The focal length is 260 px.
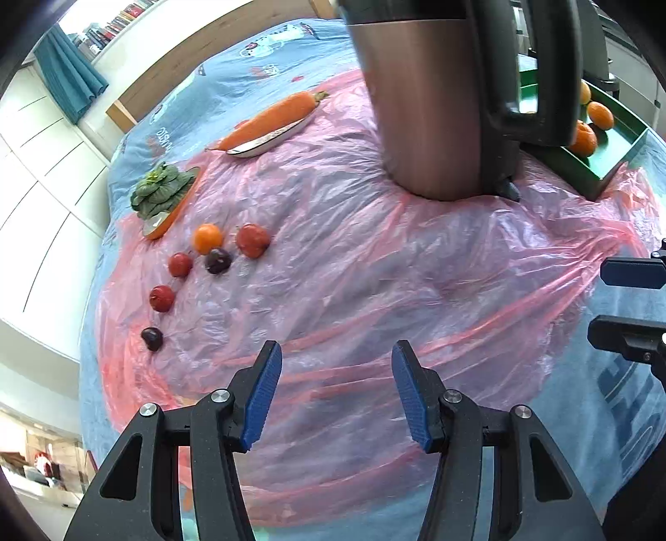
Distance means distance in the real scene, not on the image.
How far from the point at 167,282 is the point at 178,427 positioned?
29.6 centimetres

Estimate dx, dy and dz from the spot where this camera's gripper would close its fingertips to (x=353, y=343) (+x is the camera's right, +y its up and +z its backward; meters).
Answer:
(0.013, -0.007, -0.036)

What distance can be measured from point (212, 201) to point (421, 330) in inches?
12.87

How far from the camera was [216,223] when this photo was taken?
30.4 cm

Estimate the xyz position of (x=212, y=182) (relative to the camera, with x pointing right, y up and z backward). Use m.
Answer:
(-0.200, 0.162, -0.362)

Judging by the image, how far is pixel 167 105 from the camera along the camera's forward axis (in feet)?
2.54

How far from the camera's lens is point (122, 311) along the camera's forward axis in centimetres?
30.5

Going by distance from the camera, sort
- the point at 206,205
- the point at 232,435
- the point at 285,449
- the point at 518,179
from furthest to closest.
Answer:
1. the point at 206,205
2. the point at 518,179
3. the point at 285,449
4. the point at 232,435

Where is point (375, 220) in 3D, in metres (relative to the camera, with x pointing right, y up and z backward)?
(0.035, 0.051, -0.210)

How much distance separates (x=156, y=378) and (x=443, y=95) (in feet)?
1.21

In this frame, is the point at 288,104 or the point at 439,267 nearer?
the point at 439,267

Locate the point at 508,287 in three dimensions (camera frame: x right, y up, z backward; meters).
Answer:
(0.114, -0.004, -0.140)

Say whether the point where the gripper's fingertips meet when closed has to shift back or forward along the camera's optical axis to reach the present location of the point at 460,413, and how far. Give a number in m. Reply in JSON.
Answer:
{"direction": "back", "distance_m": 0.064}

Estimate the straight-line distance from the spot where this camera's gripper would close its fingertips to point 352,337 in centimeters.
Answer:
4.0

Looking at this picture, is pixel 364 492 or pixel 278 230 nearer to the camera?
pixel 364 492

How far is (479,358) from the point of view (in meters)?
0.13

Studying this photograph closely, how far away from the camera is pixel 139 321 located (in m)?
0.28

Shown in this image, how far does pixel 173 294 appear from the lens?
279mm

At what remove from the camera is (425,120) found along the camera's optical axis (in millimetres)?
150

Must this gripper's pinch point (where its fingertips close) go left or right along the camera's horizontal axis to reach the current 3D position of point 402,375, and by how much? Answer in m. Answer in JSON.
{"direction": "right", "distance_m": 0.029}

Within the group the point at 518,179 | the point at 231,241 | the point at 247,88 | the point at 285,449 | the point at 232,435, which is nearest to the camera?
the point at 232,435

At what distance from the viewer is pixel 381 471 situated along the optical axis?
121 millimetres

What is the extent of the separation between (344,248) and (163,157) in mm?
1008

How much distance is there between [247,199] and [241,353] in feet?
0.61

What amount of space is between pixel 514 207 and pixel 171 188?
497mm

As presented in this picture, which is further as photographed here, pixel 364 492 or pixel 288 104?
pixel 288 104

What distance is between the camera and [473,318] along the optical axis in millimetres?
144
